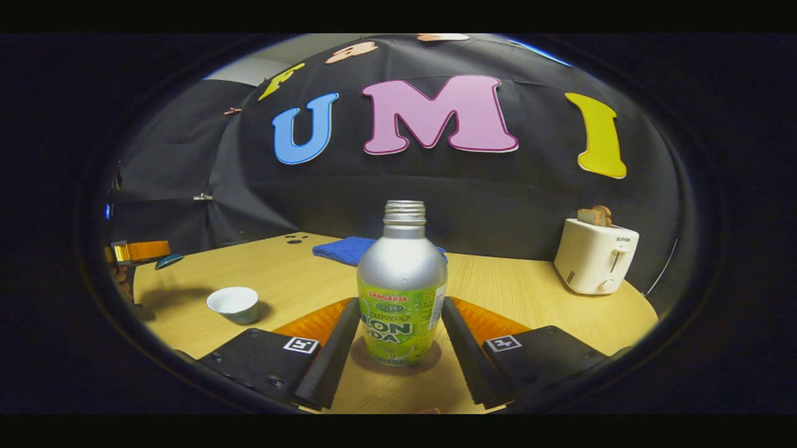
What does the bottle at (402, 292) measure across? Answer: That'd be about 0.06 metres.
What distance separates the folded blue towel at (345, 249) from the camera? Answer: Approximately 0.46 metres.
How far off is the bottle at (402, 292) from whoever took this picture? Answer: 0.11 metres or so.
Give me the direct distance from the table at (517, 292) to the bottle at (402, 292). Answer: That's roughly 0.28 metres.
